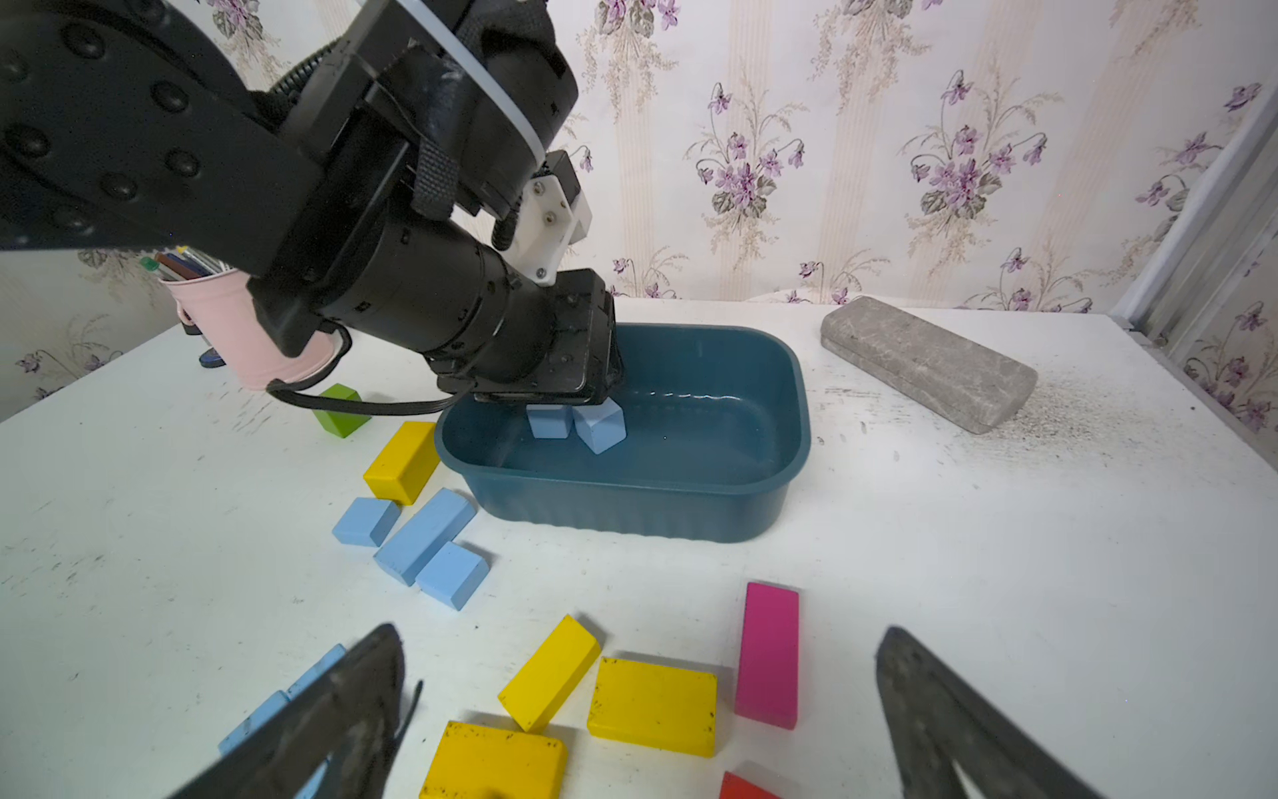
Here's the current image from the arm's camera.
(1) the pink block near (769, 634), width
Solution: Close to 2.8 cm.
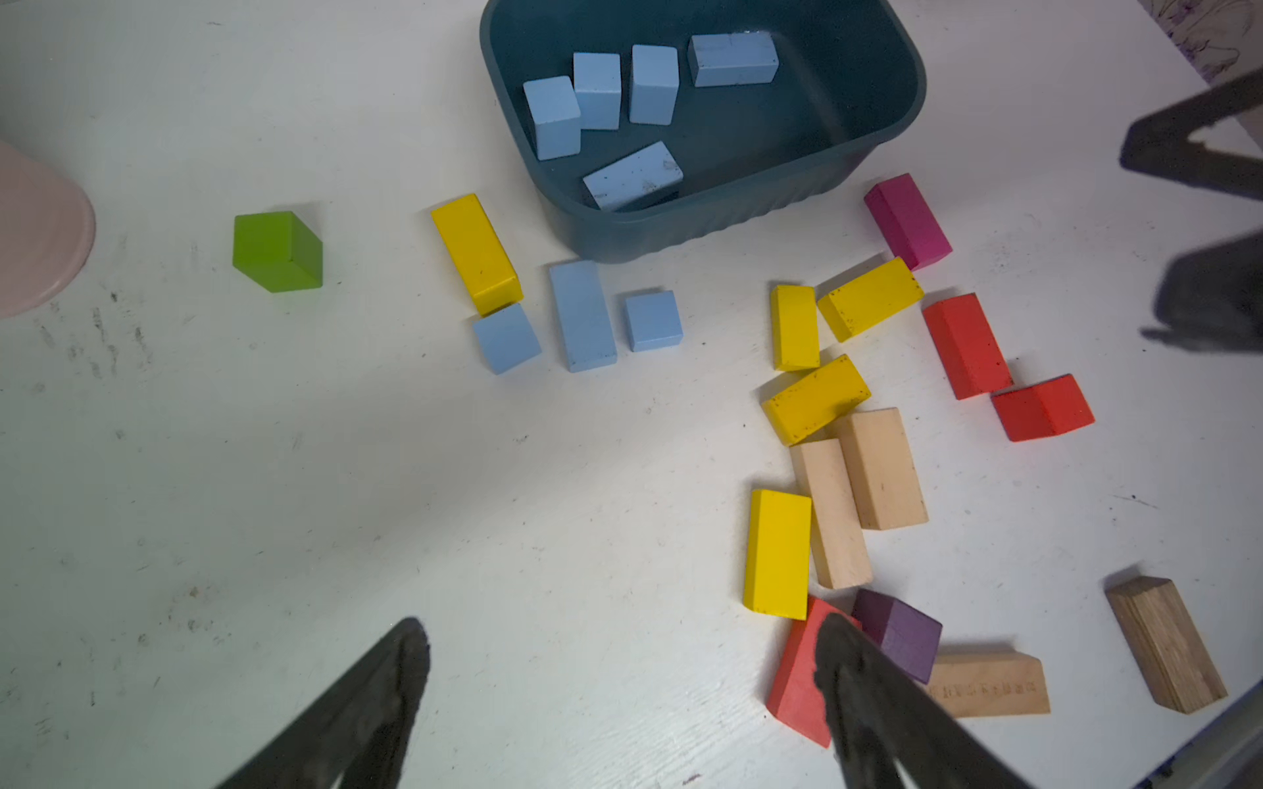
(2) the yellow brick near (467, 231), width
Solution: Close to 2.8 cm.
